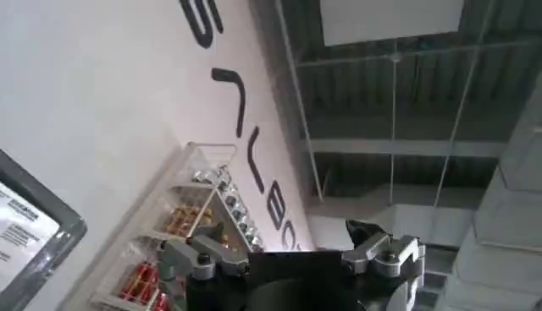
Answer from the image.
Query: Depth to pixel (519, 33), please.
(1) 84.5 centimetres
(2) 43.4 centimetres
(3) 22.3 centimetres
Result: (1)
